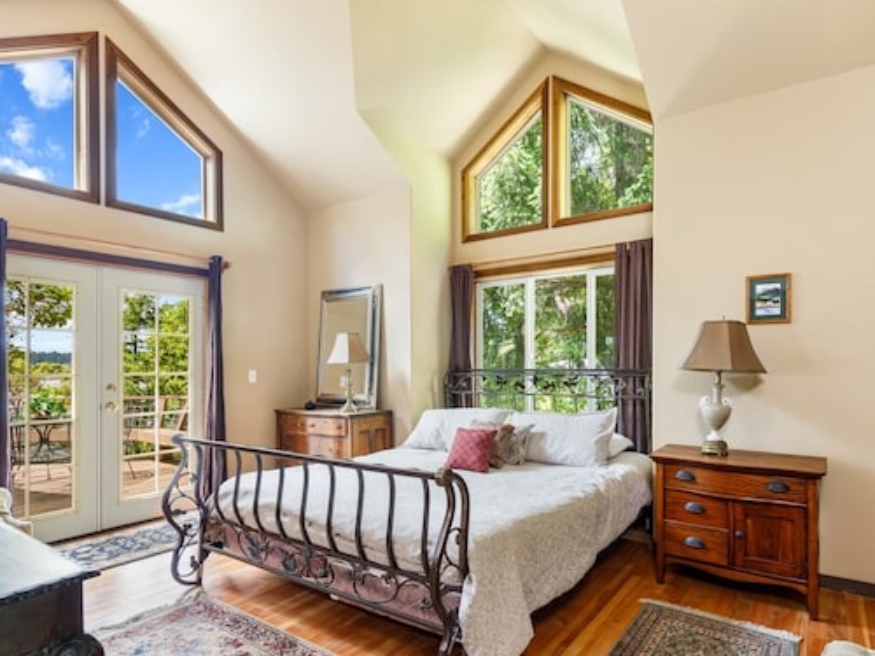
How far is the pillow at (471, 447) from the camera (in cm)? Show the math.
Edges: (448, 450), (494, 450)
Physical size ≈ 29.6 cm
Size in pixels = 494 - 448 = 46 px
Focal length ≈ 520 px
Distance = focal length × physical size / size in pixels = 520 × 29.6 / 46 = 334.6 cm
